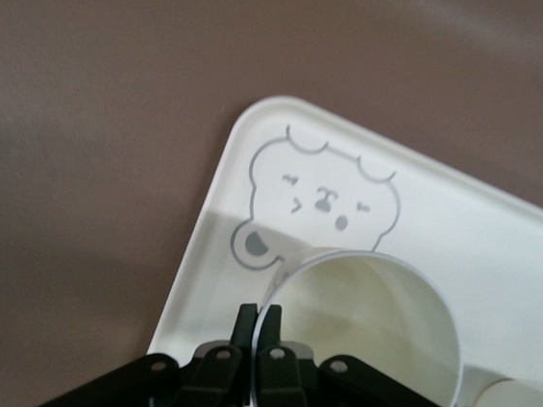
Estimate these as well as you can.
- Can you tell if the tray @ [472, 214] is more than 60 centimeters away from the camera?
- No
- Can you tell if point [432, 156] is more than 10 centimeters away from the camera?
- Yes
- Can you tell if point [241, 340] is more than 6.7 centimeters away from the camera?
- Yes
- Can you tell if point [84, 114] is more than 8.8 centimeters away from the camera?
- Yes
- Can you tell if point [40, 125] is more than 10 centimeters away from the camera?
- Yes
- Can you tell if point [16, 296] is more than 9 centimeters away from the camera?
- Yes
